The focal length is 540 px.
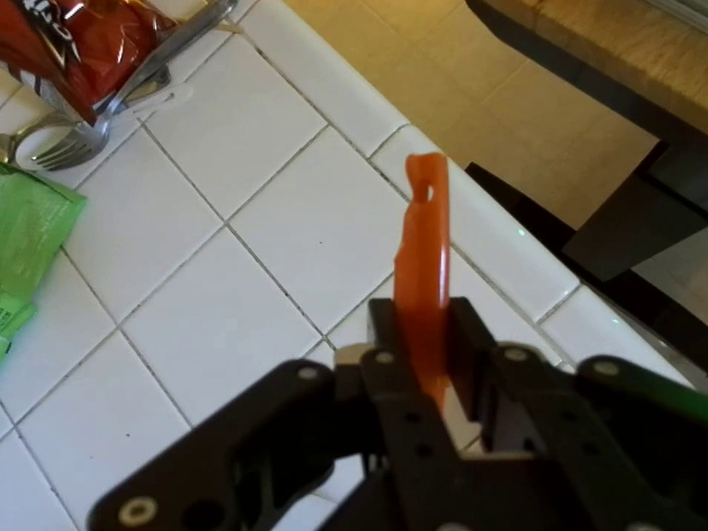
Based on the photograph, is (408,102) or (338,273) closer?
(338,273)

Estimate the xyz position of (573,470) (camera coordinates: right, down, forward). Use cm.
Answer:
(3.4, 3.2, 8.5)

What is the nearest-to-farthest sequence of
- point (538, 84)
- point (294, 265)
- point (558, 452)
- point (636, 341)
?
1. point (558, 452)
2. point (636, 341)
3. point (294, 265)
4. point (538, 84)

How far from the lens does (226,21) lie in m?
0.429

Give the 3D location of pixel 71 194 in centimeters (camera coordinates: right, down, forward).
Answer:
(-22.4, -5.7, 41.9)

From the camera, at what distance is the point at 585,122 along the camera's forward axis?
1344 millimetres

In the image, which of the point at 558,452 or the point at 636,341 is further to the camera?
the point at 636,341

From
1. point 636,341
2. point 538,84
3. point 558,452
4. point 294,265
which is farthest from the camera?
point 538,84

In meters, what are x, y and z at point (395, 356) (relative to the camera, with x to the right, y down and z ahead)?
(0.010, 0.022, 0.129)

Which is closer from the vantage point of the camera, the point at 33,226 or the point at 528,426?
the point at 528,426

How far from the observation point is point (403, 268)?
6.36 inches

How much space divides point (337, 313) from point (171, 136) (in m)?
0.196

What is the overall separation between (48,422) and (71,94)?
24.5cm

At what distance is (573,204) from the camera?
4.315 ft

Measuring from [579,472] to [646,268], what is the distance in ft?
4.326

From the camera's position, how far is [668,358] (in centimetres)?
115.4

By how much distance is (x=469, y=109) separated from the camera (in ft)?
4.627

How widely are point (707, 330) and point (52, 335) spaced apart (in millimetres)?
1213

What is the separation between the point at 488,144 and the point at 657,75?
0.934 meters

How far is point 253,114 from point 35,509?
0.336 metres

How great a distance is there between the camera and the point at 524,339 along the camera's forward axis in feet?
1.129

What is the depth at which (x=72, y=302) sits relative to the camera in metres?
0.411

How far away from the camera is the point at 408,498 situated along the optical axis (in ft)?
0.250
